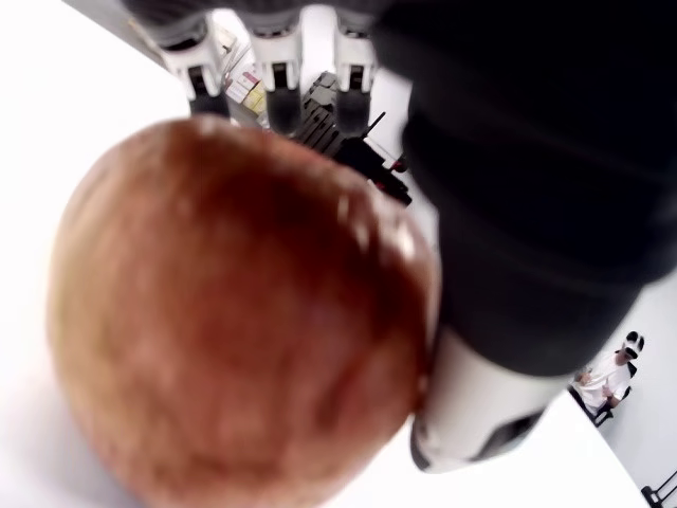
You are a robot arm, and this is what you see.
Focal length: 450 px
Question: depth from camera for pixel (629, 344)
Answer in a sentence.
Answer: The range from the camera to pixel (629, 344) is 290cm.

